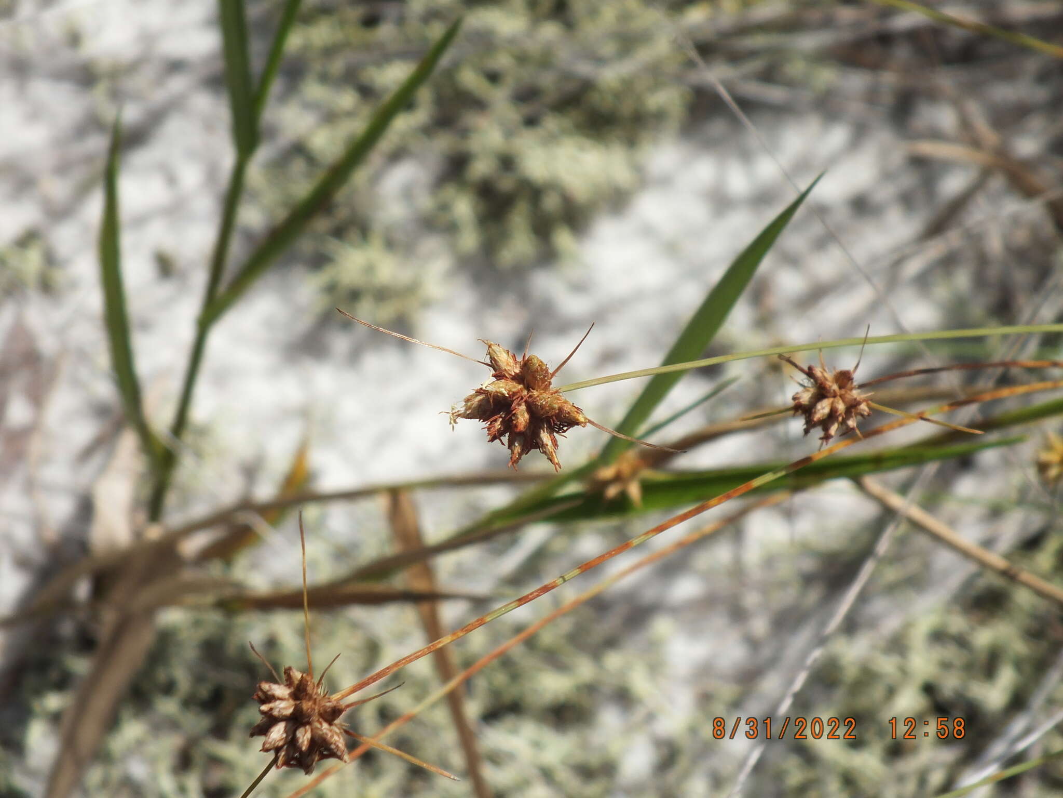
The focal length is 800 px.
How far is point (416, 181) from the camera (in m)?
0.176
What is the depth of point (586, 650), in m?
0.165
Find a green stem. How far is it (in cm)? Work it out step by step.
Position in the image: (199, 335)
Opposite edges: (154, 520), (244, 157)
Span in pixels = √((244 − 154)² + (520 − 157)²) = 374 px
Actual span ≈ 5.5 cm
Distance from the camera = focal length × actual span ÷ span in pixels = 800 × 5.5 ÷ 374 = 11.8 cm
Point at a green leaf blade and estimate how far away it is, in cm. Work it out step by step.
Position in the image: (731, 479)
Opposite edges: (496, 521), (1020, 440)
Span in pixels = √((1020 − 496)² + (521 − 440)²) = 530 px
Actual span ≈ 6.4 cm
Distance from the camera = focal length × actual span ÷ span in pixels = 800 × 6.4 ÷ 530 = 9.7 cm
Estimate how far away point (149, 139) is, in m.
0.169
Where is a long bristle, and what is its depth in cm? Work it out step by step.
Position in the image: (305, 596)
Opposite edges: (301, 508), (312, 677)
Span in pixels = √((312 − 301)² + (677 − 508)²) = 169 px
Actual span ≈ 1.6 cm
Distance from the camera = focal length × actual span ÷ span in pixels = 800 × 1.6 ÷ 169 = 7.6 cm
